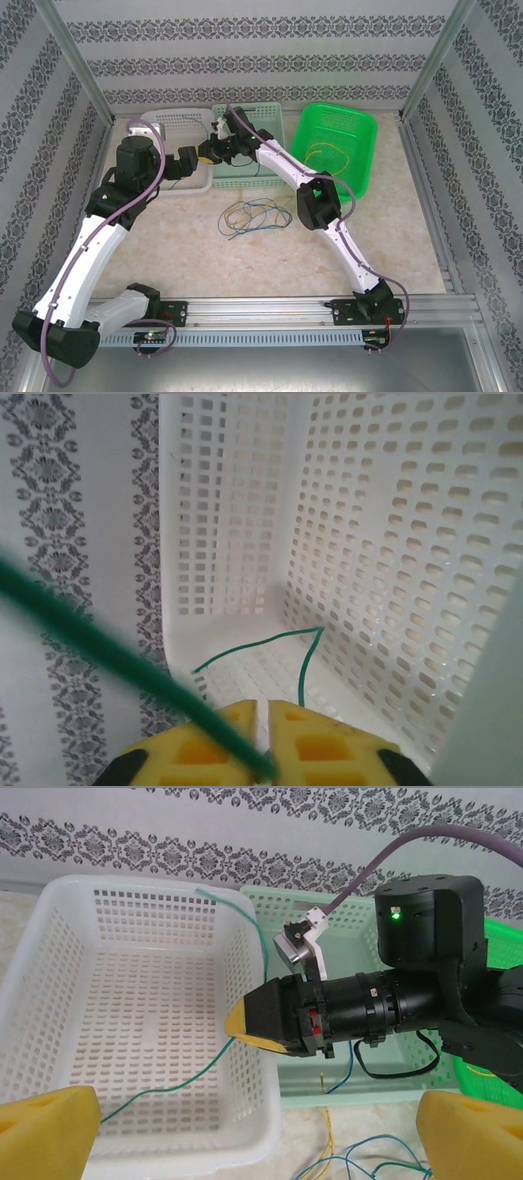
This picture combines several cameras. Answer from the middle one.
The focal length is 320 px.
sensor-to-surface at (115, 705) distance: 57.2 cm
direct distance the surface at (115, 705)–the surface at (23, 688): 14.5 cm
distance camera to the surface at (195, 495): 25.7 cm
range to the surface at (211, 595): 29.2 cm
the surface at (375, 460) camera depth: 19.0 cm
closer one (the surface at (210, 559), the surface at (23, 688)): The surface at (210, 559)
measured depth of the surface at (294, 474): 25.9 cm
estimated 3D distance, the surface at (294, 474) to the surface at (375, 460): 8.3 cm
